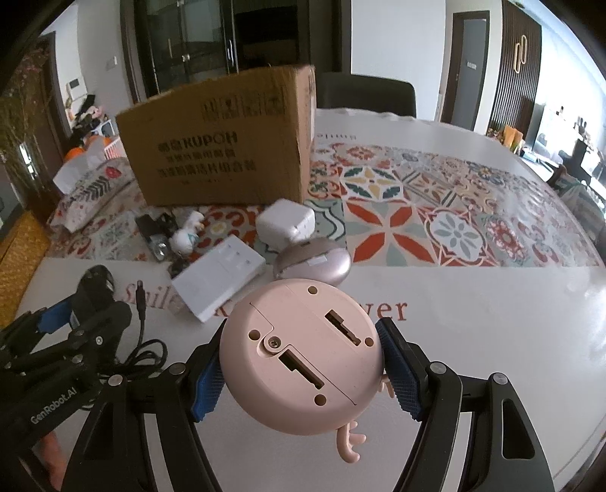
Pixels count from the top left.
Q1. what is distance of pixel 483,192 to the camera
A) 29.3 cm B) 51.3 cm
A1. A)

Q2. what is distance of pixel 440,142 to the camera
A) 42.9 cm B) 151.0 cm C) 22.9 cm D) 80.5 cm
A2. A)

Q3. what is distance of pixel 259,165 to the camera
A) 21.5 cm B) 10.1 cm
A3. A)

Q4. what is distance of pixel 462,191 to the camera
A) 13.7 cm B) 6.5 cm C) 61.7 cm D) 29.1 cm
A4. D)

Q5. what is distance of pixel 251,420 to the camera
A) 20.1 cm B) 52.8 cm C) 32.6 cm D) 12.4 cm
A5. D)

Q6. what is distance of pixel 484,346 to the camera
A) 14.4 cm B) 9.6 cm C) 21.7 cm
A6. A)

